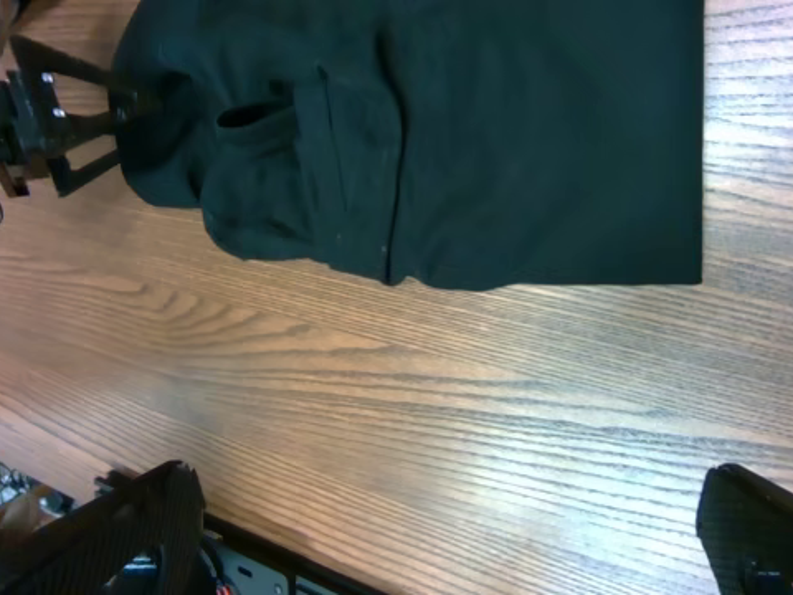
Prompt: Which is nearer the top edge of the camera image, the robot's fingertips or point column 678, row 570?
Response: The robot's fingertips

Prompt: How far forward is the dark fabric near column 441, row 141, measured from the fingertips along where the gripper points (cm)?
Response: ~26.2cm

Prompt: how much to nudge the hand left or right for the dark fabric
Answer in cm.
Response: Left by 0.6cm

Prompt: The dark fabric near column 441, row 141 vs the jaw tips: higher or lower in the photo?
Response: Higher

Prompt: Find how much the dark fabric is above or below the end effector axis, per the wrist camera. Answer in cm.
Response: Up by 2.1cm

